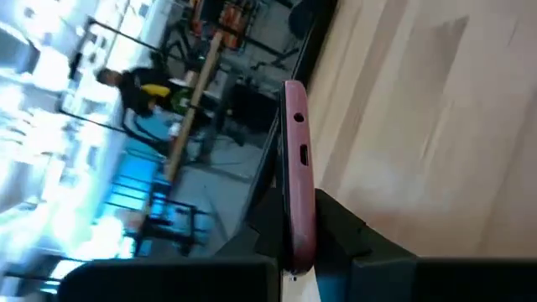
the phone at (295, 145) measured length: 7 cm.
